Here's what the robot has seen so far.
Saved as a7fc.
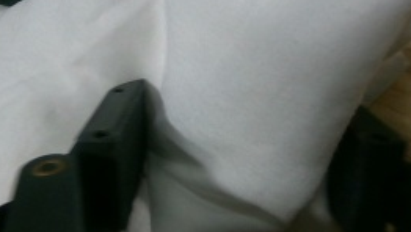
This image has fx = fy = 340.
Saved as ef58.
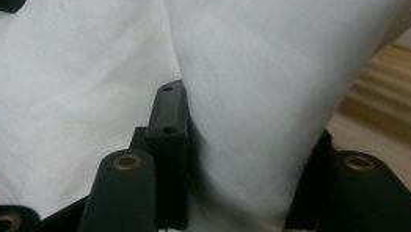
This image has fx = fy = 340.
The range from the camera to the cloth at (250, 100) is 7.6cm.
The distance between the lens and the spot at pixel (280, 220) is 8.3cm.
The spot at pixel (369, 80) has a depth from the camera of 16.7cm.
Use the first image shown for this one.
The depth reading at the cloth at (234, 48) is 8.0cm.
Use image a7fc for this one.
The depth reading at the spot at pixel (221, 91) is 8.3cm.
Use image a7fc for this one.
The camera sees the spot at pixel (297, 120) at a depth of 7.5cm.
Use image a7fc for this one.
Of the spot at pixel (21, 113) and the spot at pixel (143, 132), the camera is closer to the spot at pixel (143, 132).
